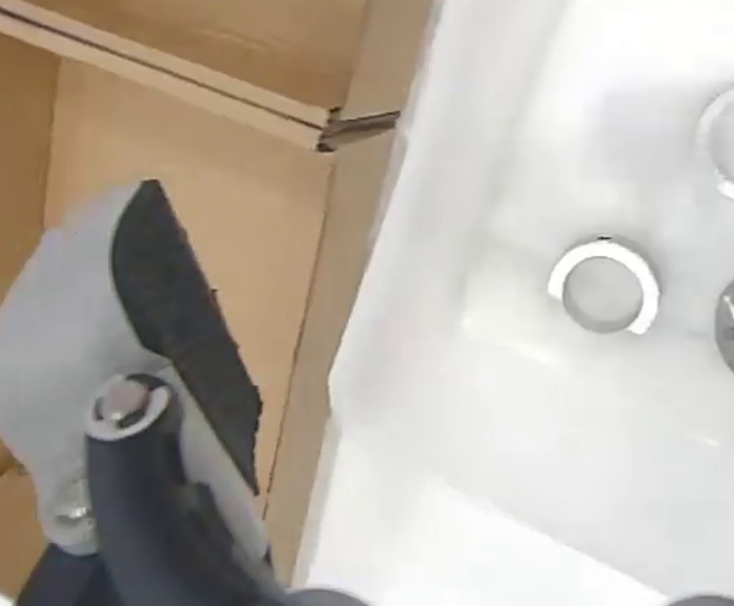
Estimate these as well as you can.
(1) I want to know how far pixel (464, 305) is from pixel (494, 218). Answer in cm.
Solution: 4.6
(2) Where along the depth axis is pixel (123, 466), counting from the camera? Answer in cm.
Solution: 8.0
(3) Give the depth of pixel (464, 305) relative to the camera. Answer in cm.
Solution: 32.7
(4) Need depth of pixel (94, 502) from the camera. Answer in cm.
Solution: 8.0
(5) What's the extra depth of pixel (494, 218) beyond pixel (634, 82)? Answer in cm.
Solution: 4.7
(6) If I'm looking through this camera, how far away is pixel (678, 388)? Answer in cm.
Solution: 29.4
(7) What's the camera's distance to pixel (468, 142)? Answer in cm.
Solution: 30.1
